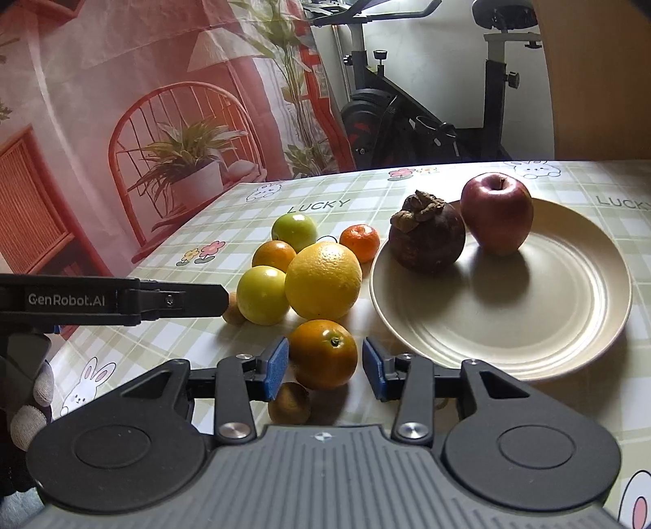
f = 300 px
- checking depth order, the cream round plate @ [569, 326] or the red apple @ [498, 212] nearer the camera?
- The cream round plate
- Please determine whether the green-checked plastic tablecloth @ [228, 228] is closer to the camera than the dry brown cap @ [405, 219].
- Nope
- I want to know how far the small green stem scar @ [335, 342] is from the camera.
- About 138 mm
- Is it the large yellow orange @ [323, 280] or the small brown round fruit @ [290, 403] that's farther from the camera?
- The large yellow orange
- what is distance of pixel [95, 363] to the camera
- About 278 mm
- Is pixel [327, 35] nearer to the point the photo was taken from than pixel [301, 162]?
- Nope
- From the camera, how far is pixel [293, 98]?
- About 927 mm
